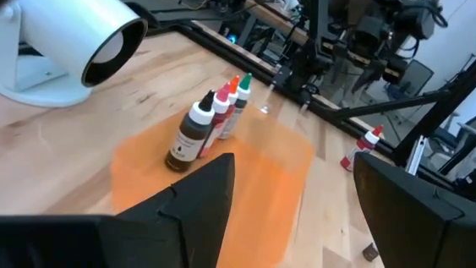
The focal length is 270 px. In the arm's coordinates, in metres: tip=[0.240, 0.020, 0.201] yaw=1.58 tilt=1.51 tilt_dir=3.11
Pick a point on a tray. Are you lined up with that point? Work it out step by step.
Tray: pixel (252, 174)
Going straight down, the gripper lands: below the image
Offset right in the image ≈ 0.064 m
Offset up in the image ≈ 0.276 m
Image right, in the arm's axes = (cos(yaw), sin(yaw)) = (cos(1.58), sin(1.58)) = (-0.009, 1.000)
Image up, in the arm's axes = (-sin(yaw), cos(yaw)) = (-1.000, -0.009)
Move = offset right * image right + offset up * image up = 0.064 * (-0.009, 1.000) + 0.276 * (-1.000, -0.009) = (-0.277, 0.062) m
New position = tip + move = (0.240, 0.020) + (-0.277, 0.062) = (-0.037, 0.082) m
Distance to move = sqrt((-0.277)^2 + 0.062^2) = 0.284 m
Lined up (within 0.02 m)? 0.284 >= 0.02, so no
